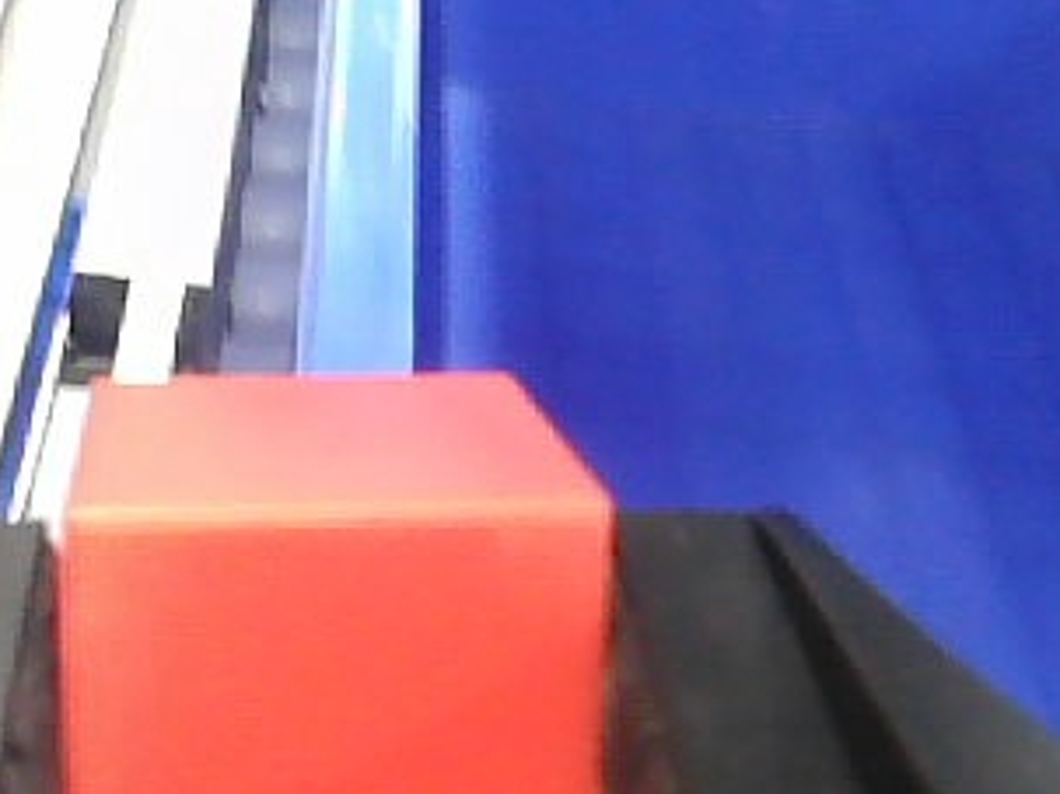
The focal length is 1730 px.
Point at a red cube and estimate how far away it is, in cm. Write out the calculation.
Position in the image: (337, 585)
Edges: (65, 706), (600, 698)
Apparent size = √((600 − 65)² + (706 − 698)²) = 535 px
Physical size ≈ 3.2 cm
Depth = focal length × physical size / apparent size = 1730 × 3.2 / 535 = 10.3 cm
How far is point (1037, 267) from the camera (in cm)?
57.1
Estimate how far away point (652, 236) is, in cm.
56.5
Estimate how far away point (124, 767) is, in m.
0.103
